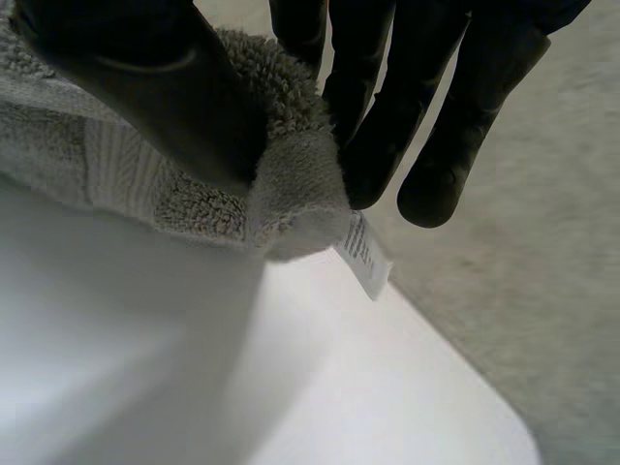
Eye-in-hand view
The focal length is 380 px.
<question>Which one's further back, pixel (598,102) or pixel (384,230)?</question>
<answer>Pixel (384,230).</answer>
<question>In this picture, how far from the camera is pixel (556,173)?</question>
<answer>50.5cm.</answer>
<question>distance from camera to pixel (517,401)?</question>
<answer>56.3cm.</answer>
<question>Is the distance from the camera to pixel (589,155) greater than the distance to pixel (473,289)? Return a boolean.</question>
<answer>False</answer>
